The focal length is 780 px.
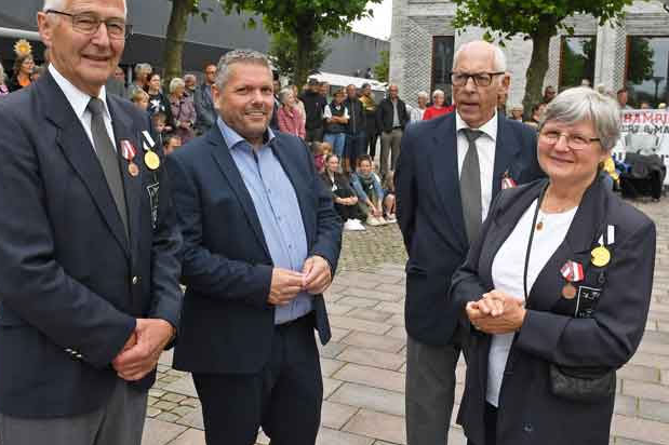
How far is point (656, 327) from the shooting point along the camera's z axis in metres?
6.91

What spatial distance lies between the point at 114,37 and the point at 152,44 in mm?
25853

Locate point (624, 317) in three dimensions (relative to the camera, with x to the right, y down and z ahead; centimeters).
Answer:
(86, 28, 229)

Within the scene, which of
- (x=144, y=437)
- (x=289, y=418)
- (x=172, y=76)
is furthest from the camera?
(x=172, y=76)

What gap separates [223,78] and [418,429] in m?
1.69

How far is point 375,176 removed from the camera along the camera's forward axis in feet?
44.0

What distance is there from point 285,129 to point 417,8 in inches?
765

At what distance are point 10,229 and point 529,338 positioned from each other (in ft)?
4.94

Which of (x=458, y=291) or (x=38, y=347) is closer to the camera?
(x=38, y=347)

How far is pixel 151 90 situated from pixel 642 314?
9.92 m

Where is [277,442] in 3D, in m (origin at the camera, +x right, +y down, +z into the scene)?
(-0.23, 0.89, 3.15)

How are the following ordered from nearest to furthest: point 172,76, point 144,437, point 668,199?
point 144,437 → point 172,76 → point 668,199

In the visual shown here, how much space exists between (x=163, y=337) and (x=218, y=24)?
32.1 metres

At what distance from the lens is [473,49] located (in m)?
3.27

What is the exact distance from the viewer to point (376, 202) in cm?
1319

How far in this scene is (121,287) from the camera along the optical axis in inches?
91.8

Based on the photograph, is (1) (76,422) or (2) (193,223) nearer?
(1) (76,422)

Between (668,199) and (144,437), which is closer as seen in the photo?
(144,437)

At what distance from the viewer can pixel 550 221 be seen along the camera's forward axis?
2494mm

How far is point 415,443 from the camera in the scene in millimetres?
3343

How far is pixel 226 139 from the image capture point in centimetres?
307

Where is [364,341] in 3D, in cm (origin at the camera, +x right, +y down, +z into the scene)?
(24, 96, 626)

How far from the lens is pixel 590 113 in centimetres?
240
